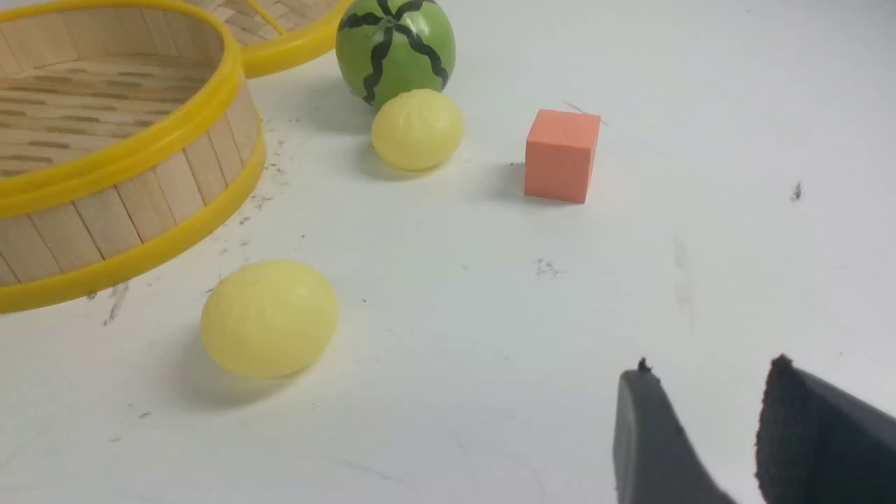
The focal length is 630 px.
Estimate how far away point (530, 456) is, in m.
0.238
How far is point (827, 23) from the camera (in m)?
0.487
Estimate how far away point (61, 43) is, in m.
0.425
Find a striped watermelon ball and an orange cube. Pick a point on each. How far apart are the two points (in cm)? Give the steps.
Striped watermelon ball: pixel (396, 48), depth ≈ 36.7 cm
Orange cube: pixel (562, 155), depth ≈ 32.6 cm
Difference in the image plane ≈ 11.2 cm
Depth difference = 36.7 - 32.6 = 4.1 cm
Total distance = √(difference in the image plane² + depth difference²) = √(11.2² + 4.1²) = 11.9 cm
